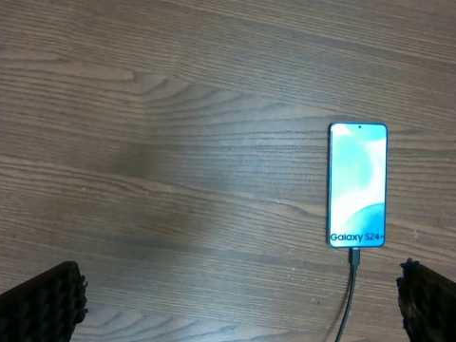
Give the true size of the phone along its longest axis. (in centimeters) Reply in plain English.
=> 15.6 centimeters or so.
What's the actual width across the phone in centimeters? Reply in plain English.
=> Approximately 7.5 centimeters.
